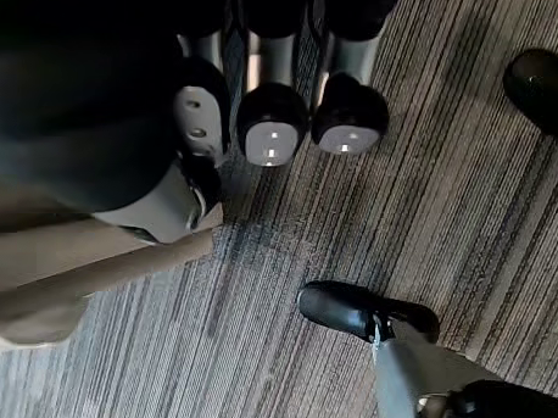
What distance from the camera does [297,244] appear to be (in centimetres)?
59.0

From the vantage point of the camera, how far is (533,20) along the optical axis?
502mm

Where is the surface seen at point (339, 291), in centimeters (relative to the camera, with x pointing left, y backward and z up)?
(-8.8, -55.6, -12.2)

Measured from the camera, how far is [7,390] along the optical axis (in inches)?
29.26

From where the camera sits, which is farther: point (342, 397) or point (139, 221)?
point (342, 397)

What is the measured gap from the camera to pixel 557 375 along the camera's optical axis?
21.26 inches

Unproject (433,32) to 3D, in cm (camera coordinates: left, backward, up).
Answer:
(-20.7, -52.1, 24.0)

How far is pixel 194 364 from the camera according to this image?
646 millimetres

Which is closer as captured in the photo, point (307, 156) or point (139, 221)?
point (139, 221)

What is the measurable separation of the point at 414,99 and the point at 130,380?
690 mm

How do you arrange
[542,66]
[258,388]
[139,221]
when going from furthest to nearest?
[258,388] > [542,66] > [139,221]

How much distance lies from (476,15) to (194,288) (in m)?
0.579

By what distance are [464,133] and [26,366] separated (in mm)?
918

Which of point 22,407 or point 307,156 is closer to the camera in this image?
point 307,156

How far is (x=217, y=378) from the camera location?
2.094 feet

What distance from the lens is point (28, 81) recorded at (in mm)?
90

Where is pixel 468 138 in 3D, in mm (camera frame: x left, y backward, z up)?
(-257, -533, 97)

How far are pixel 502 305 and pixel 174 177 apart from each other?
0.559m

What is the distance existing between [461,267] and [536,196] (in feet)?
0.438

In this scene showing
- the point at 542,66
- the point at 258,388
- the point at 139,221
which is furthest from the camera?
the point at 258,388

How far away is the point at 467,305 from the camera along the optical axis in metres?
0.560

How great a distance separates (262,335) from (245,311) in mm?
49

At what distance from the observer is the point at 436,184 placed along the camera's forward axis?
547 mm
